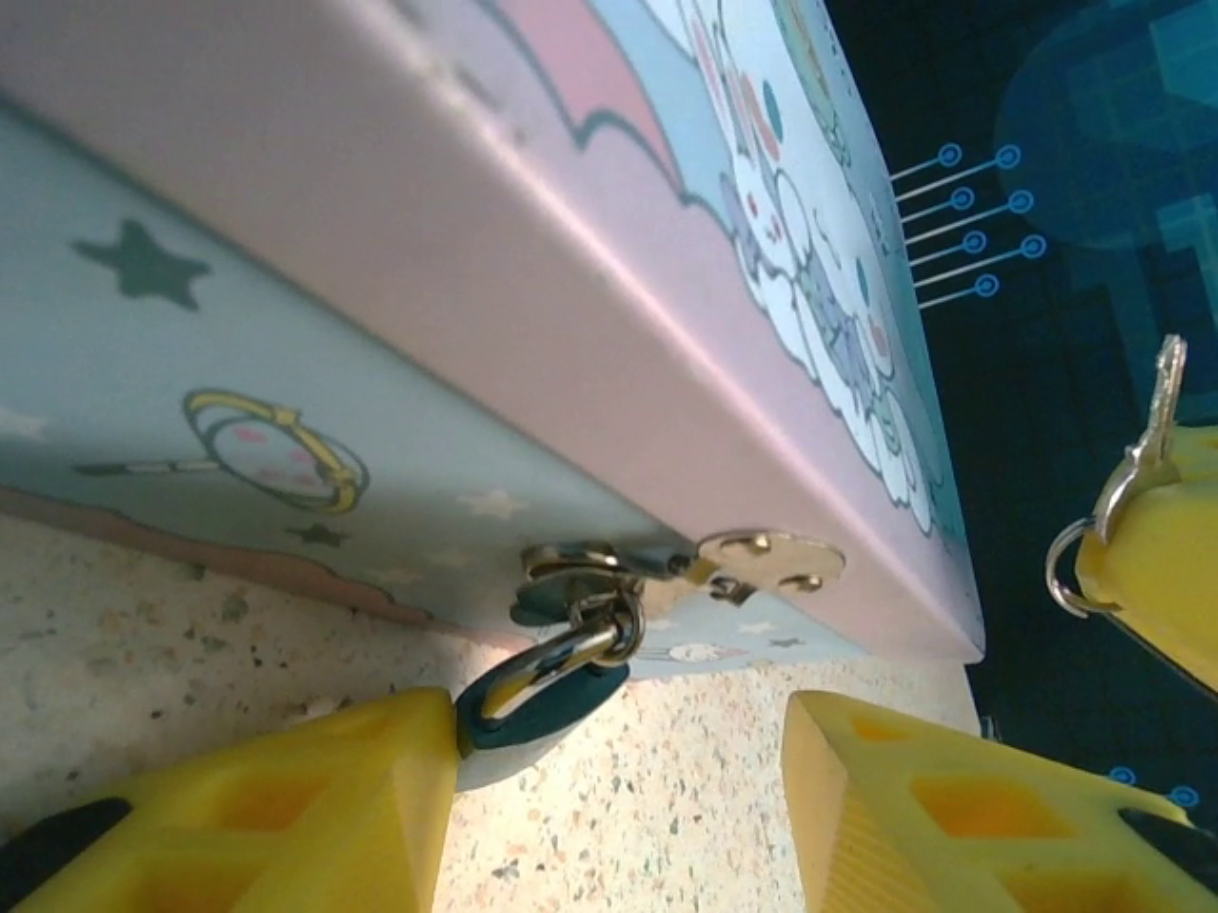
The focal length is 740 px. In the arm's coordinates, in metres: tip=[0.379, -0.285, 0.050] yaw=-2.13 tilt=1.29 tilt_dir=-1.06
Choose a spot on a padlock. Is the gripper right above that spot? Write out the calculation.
Padlock: at (543, 681)
Spot straight below the gripper: (577, 731)
Error right in the picture ≈ -0.012 m
Error up in the picture ≈ 0.003 m
Picture right, in the arm's axes = (cos(yaw), sin(yaw)) = (cos(-2.13), sin(-2.13)) = (-0.531, -0.848)
Picture up, in the arm's axes = (-sin(yaw), cos(yaw)) = (0.848, -0.531)
Move = error right * picture right + error up * picture up = -0.012 * (-0.531, -0.848) + 0.003 * (0.848, -0.531) = (0.009, 0.009) m
Target = tip + move = (0.379, -0.285) + (0.009, 0.009) = (0.388, -0.276) m
Length of the move = sqrt(0.009^2 + 0.009^2) = 0.013 m
Lined up (within 0.02 m)? 0.013 < 0.02, so yes
